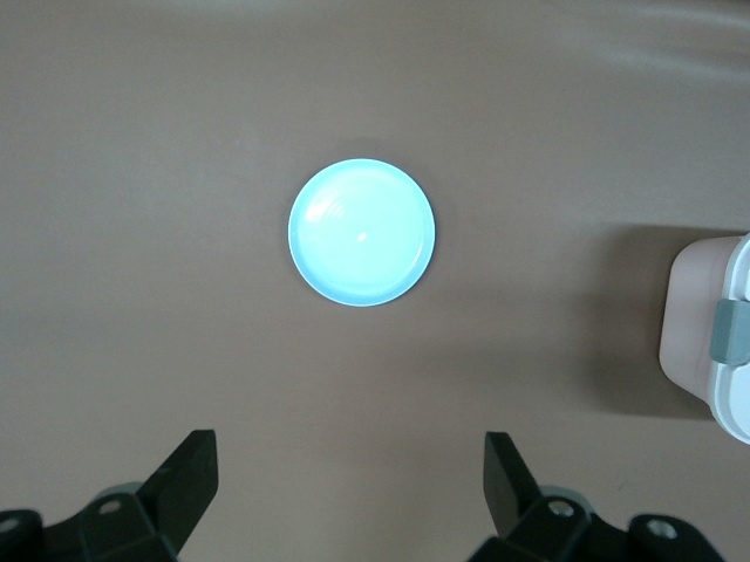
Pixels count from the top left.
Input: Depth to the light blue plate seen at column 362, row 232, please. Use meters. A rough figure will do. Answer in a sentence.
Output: The light blue plate seen at column 362, row 232 appears at a camera distance of 0.59 m.
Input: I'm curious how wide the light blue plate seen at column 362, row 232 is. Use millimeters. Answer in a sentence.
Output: The estimated width of the light blue plate seen at column 362, row 232 is 188 mm.
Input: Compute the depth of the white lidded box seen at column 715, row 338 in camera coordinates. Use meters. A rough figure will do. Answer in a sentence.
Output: The white lidded box seen at column 715, row 338 is at a depth of 0.46 m.
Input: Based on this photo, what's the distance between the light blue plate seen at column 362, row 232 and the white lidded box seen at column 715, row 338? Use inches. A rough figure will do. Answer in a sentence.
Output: A straight line from the light blue plate seen at column 362, row 232 to the white lidded box seen at column 715, row 338 would be 16 in long.
